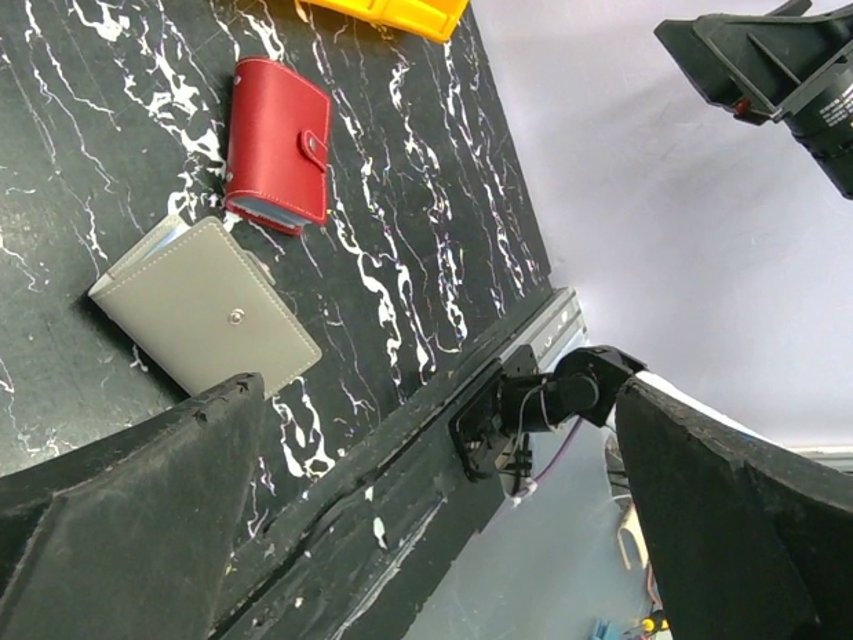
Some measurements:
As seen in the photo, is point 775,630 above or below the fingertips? below
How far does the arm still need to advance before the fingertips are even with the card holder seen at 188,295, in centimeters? 12.7 cm
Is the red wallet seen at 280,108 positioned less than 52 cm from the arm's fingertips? yep
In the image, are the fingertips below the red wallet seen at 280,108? yep
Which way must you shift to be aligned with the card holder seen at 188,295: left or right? left
